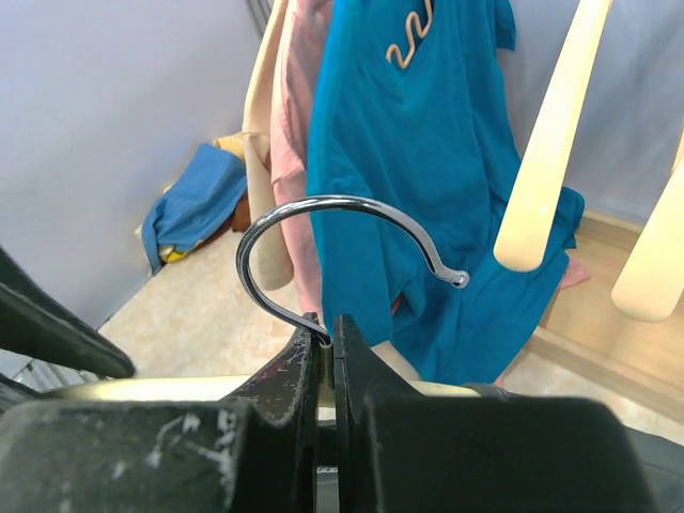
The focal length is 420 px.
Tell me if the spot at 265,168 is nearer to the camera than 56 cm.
yes

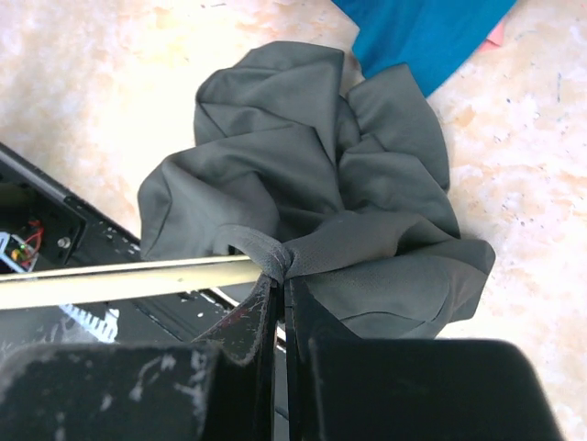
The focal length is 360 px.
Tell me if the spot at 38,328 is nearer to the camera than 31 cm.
no

